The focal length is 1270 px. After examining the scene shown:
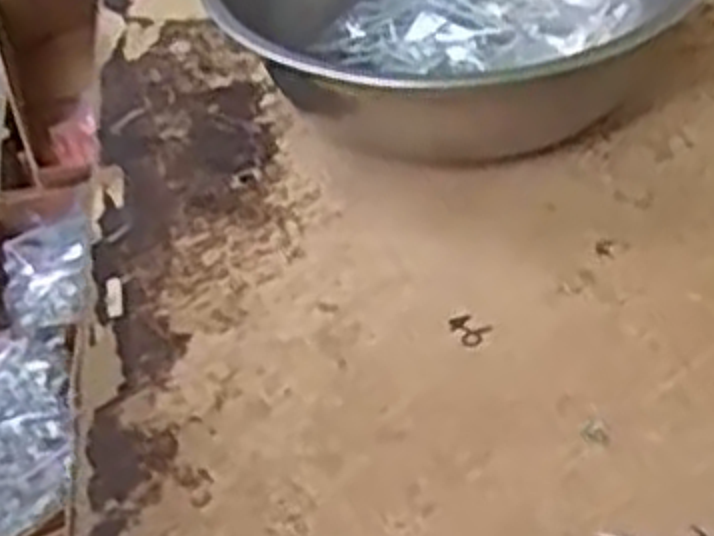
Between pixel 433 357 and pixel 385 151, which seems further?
pixel 385 151

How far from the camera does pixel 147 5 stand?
2.099ft

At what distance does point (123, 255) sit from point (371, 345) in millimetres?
107

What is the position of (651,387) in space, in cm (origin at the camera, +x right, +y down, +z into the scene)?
(9.6, 3.9, 41.3)

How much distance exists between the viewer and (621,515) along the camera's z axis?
37.6cm

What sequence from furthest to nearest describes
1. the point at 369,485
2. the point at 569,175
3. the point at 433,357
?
the point at 569,175 → the point at 433,357 → the point at 369,485

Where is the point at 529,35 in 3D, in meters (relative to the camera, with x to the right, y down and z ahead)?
(0.076, -0.103, 0.557)

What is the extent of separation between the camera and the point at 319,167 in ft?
1.696

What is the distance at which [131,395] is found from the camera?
43.0 centimetres

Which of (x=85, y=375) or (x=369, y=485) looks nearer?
(x=369, y=485)

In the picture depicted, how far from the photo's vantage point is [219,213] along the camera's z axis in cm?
50.3

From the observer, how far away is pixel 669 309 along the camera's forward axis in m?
0.439

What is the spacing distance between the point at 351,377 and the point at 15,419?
96.3 cm

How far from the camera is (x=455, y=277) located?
0.458 m

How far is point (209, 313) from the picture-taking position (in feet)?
1.501

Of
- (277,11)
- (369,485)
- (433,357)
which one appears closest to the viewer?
(369,485)

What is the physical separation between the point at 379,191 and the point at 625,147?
0.102 meters

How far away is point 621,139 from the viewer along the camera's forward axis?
20.15 inches

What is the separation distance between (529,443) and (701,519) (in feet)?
0.191

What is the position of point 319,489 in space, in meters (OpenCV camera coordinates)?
(-0.012, 0.069, 0.398)

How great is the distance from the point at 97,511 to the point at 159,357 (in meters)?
0.065

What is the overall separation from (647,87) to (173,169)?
201 millimetres

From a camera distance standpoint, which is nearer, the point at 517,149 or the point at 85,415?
the point at 85,415
